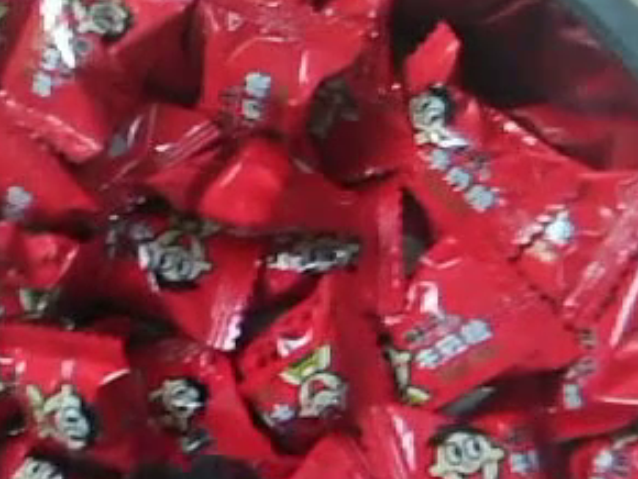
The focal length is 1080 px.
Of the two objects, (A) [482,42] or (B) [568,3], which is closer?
(B) [568,3]

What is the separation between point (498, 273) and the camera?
0.658 feet

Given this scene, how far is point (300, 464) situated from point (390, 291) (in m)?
0.04

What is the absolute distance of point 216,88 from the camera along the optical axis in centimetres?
20.2

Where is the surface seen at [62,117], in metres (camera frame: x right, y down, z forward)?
(-0.047, -0.023, 0.197)

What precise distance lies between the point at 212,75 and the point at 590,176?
70 millimetres

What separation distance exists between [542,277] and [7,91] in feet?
0.35

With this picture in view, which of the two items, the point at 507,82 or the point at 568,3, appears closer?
the point at 568,3

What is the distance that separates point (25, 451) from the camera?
7.62 inches

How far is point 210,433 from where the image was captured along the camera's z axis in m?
0.20

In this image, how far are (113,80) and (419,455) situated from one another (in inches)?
3.45

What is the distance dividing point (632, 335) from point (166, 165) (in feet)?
0.29

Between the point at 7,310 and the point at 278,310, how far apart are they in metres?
0.05

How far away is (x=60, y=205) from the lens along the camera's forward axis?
19.0cm

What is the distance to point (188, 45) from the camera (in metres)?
0.21

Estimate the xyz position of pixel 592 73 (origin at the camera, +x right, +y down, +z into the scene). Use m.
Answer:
(0.048, -0.029, 0.199)

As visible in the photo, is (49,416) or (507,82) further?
(507,82)

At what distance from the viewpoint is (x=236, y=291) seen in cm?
20.5

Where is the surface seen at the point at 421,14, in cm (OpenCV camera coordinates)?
(2.0, -4.4, 21.8)

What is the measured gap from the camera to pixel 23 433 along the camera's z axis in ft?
0.65

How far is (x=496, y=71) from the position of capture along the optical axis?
0.22m
